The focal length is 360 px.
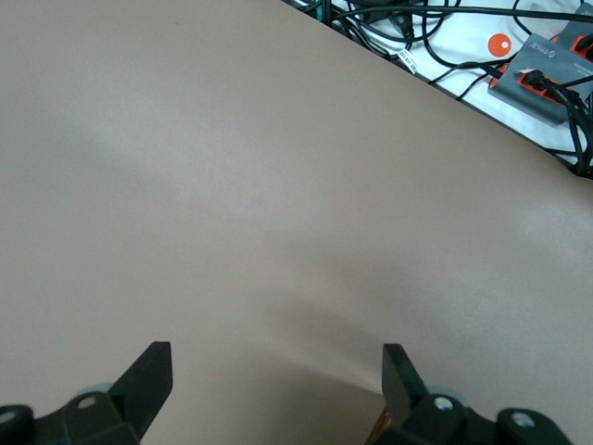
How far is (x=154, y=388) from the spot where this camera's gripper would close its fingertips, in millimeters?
54

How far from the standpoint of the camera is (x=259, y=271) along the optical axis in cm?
43.1

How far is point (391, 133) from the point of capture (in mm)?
430

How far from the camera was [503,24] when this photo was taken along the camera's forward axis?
0.433m

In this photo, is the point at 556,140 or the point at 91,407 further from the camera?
the point at 556,140

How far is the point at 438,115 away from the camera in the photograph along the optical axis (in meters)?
0.431

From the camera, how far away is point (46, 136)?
1.396 feet

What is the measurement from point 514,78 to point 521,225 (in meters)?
0.172

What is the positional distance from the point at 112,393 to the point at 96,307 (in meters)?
0.368

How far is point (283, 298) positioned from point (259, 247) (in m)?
0.067

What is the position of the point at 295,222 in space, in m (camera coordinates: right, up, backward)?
(-0.005, 0.005, -0.430)

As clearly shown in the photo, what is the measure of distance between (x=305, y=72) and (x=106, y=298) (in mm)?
361

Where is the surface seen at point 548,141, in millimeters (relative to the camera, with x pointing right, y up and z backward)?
(306, 104, -436)

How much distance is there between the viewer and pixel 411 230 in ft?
1.416

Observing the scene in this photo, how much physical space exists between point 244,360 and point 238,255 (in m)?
0.127

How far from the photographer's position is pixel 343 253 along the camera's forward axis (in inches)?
16.98

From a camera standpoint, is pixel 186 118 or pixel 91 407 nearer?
pixel 91 407

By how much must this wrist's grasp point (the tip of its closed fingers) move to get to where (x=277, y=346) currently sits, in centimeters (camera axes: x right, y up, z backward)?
(-1.6, -8.2, -26.8)

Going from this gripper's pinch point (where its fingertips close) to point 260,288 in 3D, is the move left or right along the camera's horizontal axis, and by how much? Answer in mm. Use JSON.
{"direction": "left", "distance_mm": 36}

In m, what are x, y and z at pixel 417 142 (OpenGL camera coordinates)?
(0.142, 0.101, -0.431)

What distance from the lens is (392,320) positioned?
1.420ft

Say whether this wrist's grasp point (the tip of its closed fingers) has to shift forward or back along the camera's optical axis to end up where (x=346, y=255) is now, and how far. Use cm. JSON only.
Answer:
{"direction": "forward", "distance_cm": 26.7}

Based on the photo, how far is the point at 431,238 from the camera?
43.2cm

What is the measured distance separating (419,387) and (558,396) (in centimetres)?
44.8

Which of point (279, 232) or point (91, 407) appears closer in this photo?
point (91, 407)
